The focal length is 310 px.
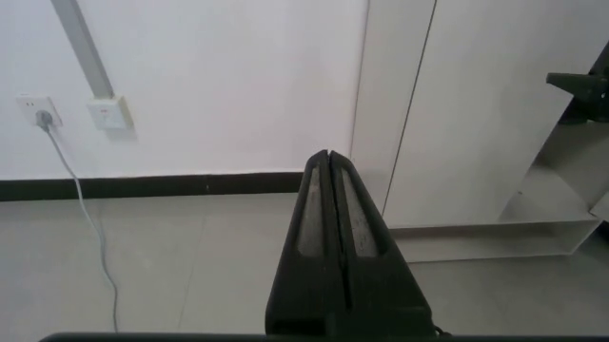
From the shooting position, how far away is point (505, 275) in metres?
0.83

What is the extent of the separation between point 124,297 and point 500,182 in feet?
2.95

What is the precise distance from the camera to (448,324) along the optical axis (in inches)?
28.37

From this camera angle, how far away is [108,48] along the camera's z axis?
69.3cm

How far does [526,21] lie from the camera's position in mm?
448

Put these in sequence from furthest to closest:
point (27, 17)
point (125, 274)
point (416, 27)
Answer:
point (125, 274) → point (27, 17) → point (416, 27)

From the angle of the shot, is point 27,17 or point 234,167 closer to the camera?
point 27,17

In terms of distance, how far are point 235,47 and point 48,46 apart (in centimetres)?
40.5

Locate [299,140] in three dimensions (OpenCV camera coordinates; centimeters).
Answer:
(-0.6, -10.0, 88.2)

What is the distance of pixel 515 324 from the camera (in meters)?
0.73

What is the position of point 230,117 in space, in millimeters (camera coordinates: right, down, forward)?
(-186, -154, 821)

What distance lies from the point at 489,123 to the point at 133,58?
764 millimetres

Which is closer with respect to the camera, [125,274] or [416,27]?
[416,27]

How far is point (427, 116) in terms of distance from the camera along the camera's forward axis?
1.745 feet

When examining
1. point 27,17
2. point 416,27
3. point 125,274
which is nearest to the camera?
point 416,27

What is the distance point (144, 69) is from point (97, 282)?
0.53 m

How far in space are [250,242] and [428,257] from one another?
19.18 inches

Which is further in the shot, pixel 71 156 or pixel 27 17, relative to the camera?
pixel 71 156

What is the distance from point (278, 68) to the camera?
75.6 centimetres

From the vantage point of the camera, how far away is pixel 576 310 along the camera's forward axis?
0.77 meters

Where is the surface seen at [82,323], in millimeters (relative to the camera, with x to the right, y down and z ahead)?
(-490, 333, 690)

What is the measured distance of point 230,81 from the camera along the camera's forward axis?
76.3 centimetres

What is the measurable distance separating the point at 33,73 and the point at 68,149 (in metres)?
0.20
